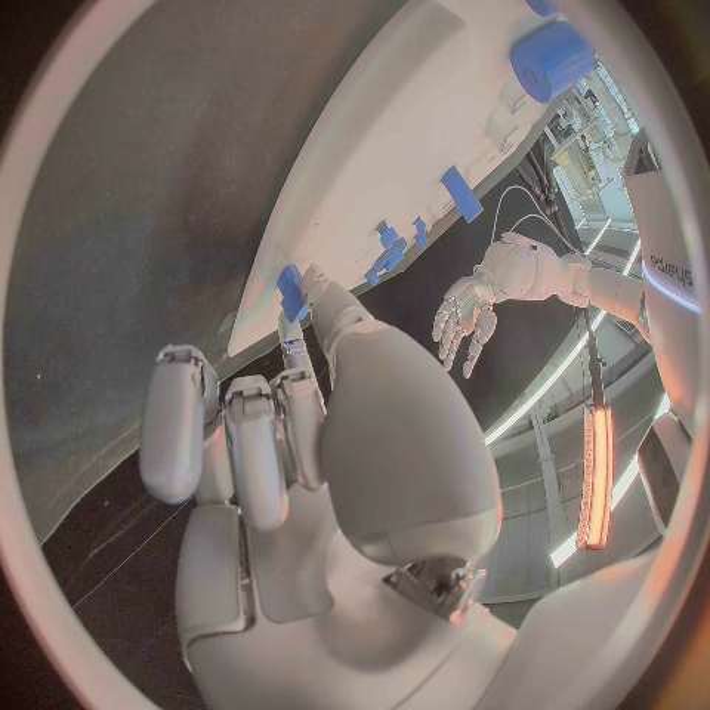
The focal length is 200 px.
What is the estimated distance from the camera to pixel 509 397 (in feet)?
3.369

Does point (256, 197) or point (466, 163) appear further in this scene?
point (466, 163)

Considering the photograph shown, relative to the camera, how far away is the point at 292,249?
0.338ft

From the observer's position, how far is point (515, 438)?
187.6 centimetres

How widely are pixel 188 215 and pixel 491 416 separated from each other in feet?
4.797

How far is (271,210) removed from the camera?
8.0 centimetres

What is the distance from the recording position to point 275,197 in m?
0.075

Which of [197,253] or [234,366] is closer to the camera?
[197,253]

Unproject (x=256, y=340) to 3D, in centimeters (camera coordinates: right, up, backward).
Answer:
(-9.8, 1.2, -19.9)

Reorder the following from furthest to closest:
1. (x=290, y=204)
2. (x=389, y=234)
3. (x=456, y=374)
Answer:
1. (x=456, y=374)
2. (x=389, y=234)
3. (x=290, y=204)

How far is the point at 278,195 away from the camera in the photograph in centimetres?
7.5

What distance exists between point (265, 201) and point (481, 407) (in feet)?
4.479

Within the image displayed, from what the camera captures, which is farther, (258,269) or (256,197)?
(258,269)

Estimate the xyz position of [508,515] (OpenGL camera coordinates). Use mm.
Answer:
(2040, -1648, -1725)

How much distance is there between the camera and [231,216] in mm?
65

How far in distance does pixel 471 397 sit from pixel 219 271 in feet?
4.269

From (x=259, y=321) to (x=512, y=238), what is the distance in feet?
1.413

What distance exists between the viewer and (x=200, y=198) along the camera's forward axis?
0.048 meters

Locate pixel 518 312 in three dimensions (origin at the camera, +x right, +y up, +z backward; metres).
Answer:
(1.009, 0.198, -0.916)

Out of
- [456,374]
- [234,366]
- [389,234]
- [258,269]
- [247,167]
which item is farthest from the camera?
[456,374]

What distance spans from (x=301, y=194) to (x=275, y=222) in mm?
17

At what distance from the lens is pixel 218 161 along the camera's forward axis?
43 mm

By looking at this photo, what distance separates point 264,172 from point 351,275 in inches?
7.77
